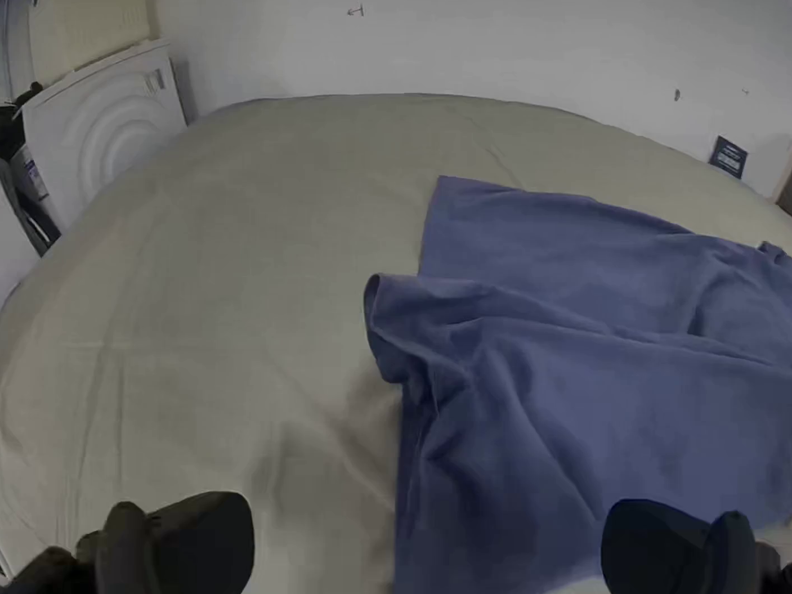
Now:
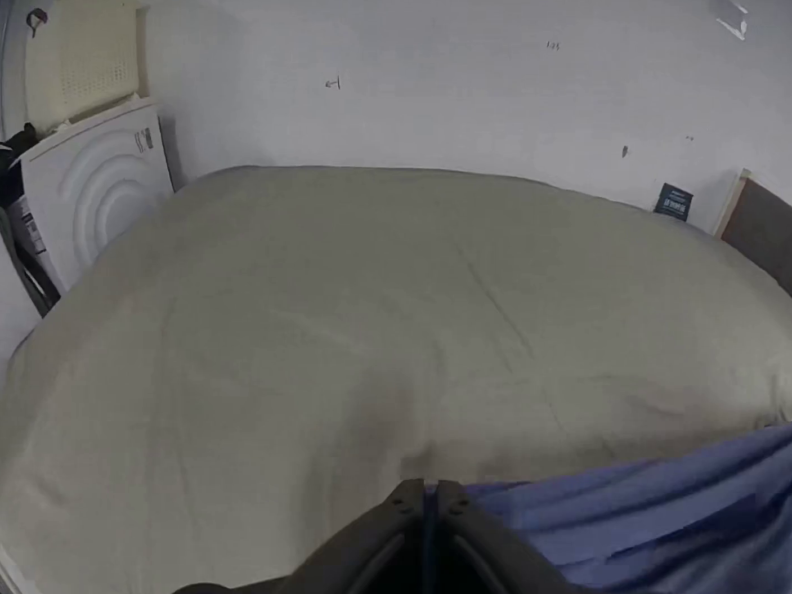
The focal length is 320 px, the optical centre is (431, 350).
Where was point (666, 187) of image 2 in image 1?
[720, 141]
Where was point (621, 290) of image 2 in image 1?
[683, 223]
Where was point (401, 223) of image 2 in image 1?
[424, 133]
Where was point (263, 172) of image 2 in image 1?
[278, 102]
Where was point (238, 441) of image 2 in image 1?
[179, 363]
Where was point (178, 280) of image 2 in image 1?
[164, 198]
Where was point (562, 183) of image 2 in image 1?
[608, 121]
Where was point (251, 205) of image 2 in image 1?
[258, 127]
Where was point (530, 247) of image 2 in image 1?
[576, 165]
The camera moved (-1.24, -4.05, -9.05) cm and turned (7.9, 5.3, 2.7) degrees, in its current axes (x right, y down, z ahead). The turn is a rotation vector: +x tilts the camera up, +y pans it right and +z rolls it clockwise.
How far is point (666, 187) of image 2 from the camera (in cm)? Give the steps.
Same point in image 1: (720, 141)
Lens distortion: too large to triangulate
Estimated depth ≈ 89.5 cm
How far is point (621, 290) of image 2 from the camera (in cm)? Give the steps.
Same point in image 1: (683, 223)
Lens distortion: too large to triangulate
Estimated depth ≈ 46.8 cm
